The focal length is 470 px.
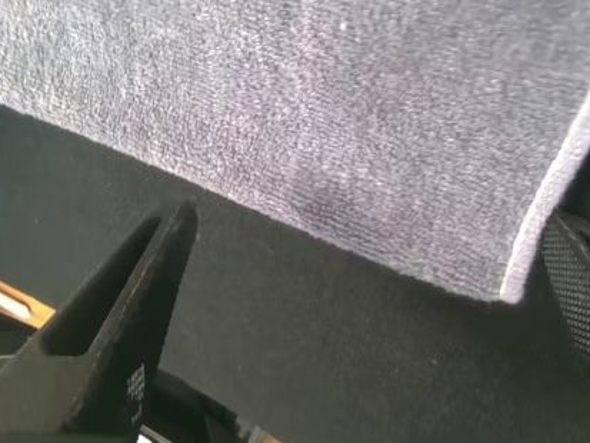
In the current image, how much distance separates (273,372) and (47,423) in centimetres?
16.9

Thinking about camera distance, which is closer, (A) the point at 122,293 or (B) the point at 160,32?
(A) the point at 122,293

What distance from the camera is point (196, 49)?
15.5cm

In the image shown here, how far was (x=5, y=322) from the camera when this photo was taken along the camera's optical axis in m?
0.44

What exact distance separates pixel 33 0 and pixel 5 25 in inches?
0.98

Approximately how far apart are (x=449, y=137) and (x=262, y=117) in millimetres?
62

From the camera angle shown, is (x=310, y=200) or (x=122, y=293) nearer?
(x=122, y=293)

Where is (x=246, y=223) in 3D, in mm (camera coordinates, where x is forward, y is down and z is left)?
(191, 1, 19)

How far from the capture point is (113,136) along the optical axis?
0.20 metres

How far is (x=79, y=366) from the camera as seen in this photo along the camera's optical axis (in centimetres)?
7.7

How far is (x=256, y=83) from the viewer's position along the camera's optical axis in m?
0.15

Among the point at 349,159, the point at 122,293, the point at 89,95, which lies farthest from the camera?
the point at 89,95

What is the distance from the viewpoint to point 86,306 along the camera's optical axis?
9.1 cm

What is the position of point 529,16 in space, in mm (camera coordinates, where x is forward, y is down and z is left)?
(106, -48, -55)

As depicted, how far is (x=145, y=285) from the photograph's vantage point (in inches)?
3.78

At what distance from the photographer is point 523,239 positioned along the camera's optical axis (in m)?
0.13

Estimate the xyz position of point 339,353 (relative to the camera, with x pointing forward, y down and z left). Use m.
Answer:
(0.199, 0.058, -0.020)

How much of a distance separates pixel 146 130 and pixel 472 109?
0.408 feet

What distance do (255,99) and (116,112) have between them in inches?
2.66

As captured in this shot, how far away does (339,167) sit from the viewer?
151 millimetres

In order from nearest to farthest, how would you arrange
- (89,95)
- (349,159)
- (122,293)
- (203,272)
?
(122,293), (349,159), (89,95), (203,272)

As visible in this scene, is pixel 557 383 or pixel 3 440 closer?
pixel 3 440

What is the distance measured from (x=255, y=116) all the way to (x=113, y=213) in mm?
109
